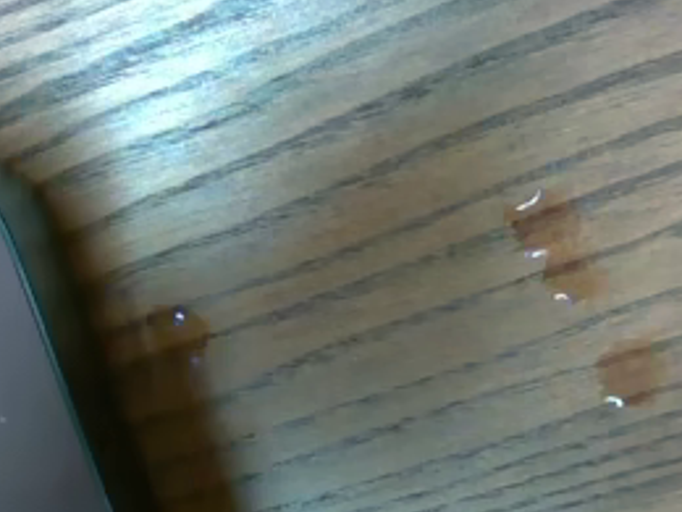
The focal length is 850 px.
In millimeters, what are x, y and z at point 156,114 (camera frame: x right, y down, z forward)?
(-35, -26, 160)

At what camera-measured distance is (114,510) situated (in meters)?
0.151

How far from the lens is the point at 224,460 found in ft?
0.562

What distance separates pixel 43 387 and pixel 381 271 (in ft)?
0.234

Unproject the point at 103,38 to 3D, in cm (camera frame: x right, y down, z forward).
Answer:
(-4.4, -4.0, 15.8)

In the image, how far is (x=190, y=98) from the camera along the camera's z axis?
16.0cm

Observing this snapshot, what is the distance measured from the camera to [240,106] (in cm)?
16.1

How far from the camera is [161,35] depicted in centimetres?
15.8

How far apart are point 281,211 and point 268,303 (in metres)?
0.018

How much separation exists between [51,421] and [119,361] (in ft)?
0.062

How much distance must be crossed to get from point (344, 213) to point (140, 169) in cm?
4.0

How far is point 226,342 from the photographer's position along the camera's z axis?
168mm

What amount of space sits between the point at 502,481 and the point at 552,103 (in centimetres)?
7.5

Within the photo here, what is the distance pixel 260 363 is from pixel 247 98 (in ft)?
0.168

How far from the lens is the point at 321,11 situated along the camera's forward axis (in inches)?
6.24

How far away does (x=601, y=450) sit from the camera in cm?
17.3

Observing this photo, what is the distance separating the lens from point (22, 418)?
166mm

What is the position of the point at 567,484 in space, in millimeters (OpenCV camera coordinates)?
(46, 47, 174)
